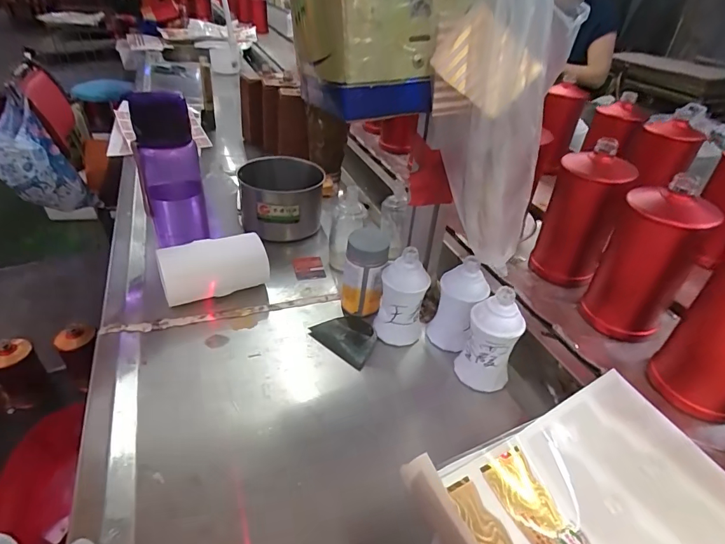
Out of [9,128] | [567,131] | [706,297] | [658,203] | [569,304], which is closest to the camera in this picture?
[706,297]

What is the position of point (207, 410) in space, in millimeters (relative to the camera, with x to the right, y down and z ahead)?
(-157, 141, 432)

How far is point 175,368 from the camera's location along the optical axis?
1.525 ft

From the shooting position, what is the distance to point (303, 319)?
1.787 feet

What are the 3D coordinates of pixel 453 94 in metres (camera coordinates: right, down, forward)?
(0.081, -0.159, 0.381)

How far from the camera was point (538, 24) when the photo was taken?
12.93 inches

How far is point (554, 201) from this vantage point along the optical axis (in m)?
0.58

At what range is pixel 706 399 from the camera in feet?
1.41

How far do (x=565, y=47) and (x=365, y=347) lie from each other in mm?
356

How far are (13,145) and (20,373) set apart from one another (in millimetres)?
570

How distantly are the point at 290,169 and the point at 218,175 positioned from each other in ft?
0.45

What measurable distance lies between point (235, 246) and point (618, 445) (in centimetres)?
47.8

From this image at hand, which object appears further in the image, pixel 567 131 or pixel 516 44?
pixel 567 131

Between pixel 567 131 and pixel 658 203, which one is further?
pixel 567 131

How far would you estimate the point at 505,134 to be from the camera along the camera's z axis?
14.15 inches

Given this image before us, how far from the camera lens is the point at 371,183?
2.895ft

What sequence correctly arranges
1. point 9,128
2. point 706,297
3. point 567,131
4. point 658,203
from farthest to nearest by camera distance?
1. point 9,128
2. point 567,131
3. point 658,203
4. point 706,297

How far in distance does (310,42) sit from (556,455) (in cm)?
44.7

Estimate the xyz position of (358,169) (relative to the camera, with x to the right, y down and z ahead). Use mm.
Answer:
(-9, -219, 905)

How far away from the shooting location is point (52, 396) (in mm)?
1119

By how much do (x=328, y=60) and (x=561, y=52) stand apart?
19.6 cm

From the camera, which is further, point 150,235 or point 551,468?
point 150,235

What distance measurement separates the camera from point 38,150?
42.96 inches
